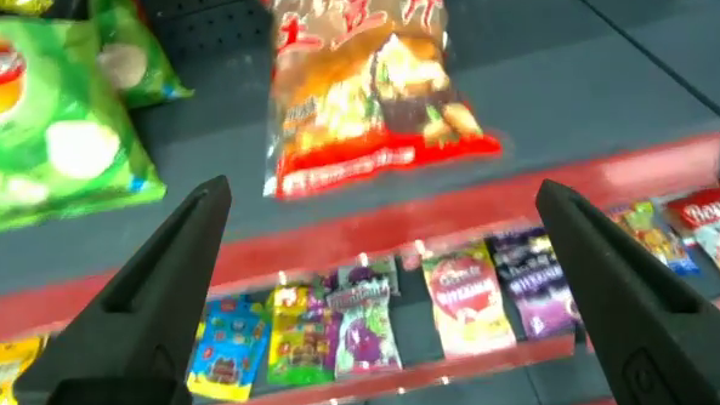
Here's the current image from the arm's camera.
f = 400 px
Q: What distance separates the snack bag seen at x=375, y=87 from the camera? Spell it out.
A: two hundred ninety-five millimetres
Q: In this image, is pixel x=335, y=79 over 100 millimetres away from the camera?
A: yes
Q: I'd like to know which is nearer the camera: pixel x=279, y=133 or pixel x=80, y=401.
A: pixel x=80, y=401
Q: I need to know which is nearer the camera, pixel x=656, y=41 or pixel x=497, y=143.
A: pixel x=497, y=143
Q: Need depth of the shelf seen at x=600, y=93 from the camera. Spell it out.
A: three hundred thirty-four millimetres
